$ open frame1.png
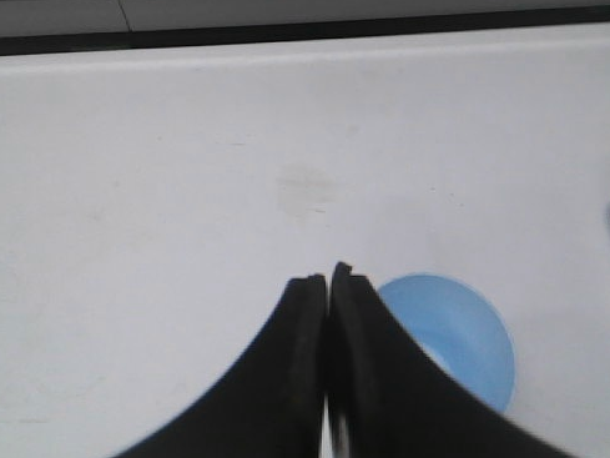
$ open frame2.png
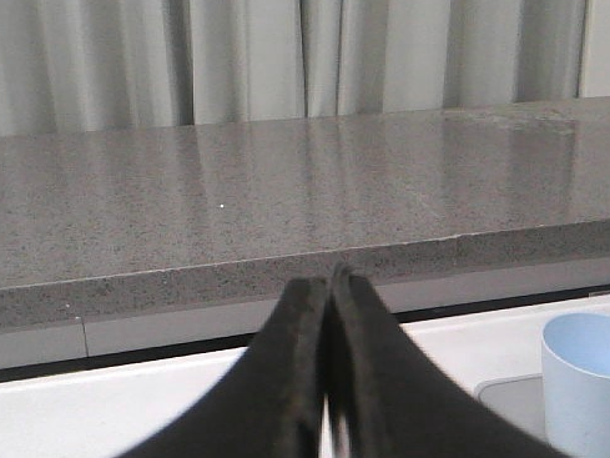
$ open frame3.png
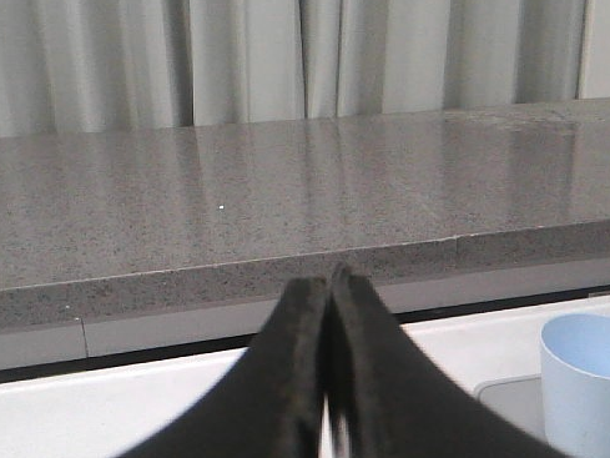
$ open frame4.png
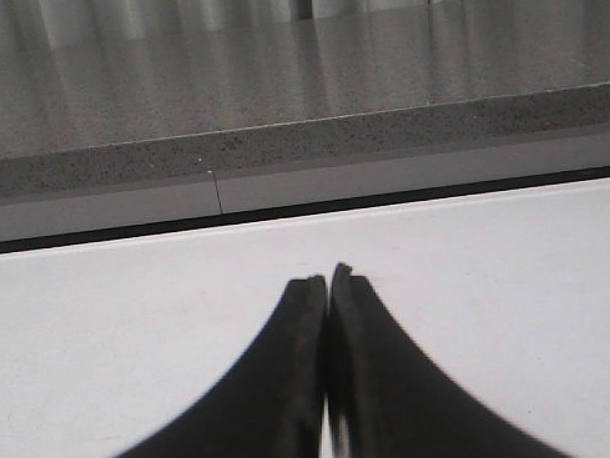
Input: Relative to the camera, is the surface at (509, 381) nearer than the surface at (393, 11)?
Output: yep
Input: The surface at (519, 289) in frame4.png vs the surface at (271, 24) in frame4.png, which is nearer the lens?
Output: surface at (519, 289) in frame4.png
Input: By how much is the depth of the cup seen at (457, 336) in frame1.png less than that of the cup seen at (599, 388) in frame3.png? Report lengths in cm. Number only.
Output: 7.7
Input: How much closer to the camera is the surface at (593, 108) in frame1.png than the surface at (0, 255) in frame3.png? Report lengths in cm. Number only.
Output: 20.7
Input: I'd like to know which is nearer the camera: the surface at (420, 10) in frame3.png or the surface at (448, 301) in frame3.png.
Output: surface at (448, 301) in frame3.png
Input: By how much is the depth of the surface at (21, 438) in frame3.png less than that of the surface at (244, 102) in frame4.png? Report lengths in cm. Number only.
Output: 10.2
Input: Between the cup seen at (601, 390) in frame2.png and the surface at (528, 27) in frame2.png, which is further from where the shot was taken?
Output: surface at (528, 27) in frame2.png
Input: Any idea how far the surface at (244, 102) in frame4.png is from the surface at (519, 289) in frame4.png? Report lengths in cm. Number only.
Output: 33.3
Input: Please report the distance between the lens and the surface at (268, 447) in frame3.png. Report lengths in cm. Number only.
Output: 6.7
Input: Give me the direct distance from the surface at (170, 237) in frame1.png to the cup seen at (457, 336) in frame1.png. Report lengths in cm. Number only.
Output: 18.6
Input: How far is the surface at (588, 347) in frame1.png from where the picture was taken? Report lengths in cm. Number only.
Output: 35.5
